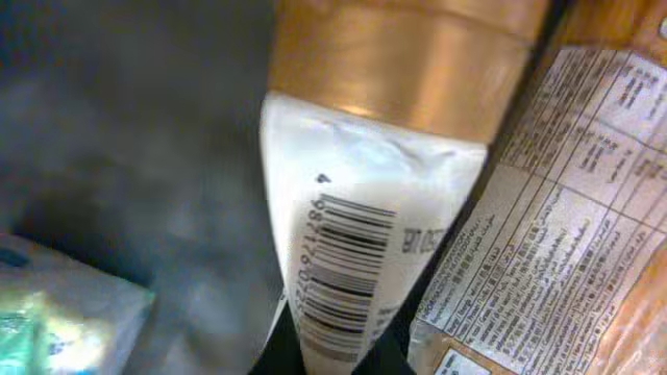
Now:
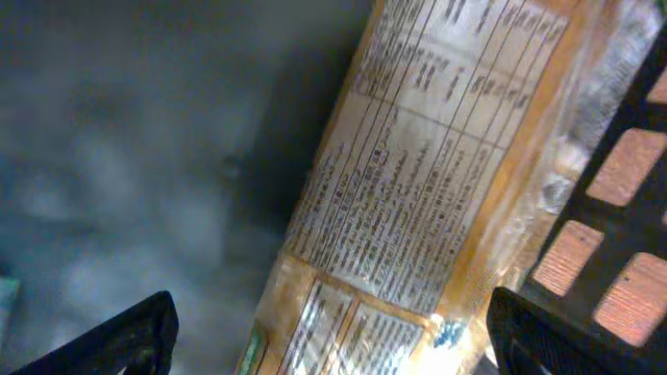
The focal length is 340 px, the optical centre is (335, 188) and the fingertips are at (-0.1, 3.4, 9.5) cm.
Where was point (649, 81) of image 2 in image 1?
out of view
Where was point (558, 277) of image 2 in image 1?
out of view
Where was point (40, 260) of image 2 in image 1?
[173, 277]
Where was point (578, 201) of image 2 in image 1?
out of view
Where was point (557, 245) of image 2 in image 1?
out of view
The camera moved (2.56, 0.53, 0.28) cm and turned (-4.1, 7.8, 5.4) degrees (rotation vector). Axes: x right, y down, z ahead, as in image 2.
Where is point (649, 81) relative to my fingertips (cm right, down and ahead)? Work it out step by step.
In image 1: out of view, so can't triangulate
Estimated depth ~ 10.8 cm
Right of the camera = (x - centre x) * depth / focal length = (649 - 335) * 10.8 / 340 = 10.0 cm
Down from the camera = (y - centre y) * depth / focal length = (81 - 188) * 10.8 / 340 = -3.4 cm
From the fingertips = (right, down, depth) - fingertips = (10.0, -3.4, 10.8) - (-0.1, 3.4, 9.5) = (10.1, -6.8, 1.3) cm
Would the fingertips close on that exact spot? no
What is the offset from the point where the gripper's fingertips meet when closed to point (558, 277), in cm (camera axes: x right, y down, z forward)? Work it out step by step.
In image 1: out of view, so can't triangulate
Estimated depth ~ 11.3 cm
Right of the camera = (x - centre x) * depth / focal length = (558 - 335) * 11.3 / 340 = 7.4 cm
Down from the camera = (y - centre y) * depth / focal length = (277 - 188) * 11.3 / 340 = 3.0 cm
From the fingertips = (right, down, depth) - fingertips = (7.4, 3.0, 11.3) - (-0.1, 3.4, 9.5) = (7.5, -0.4, 1.8) cm
Would the fingertips close on that exact spot? no
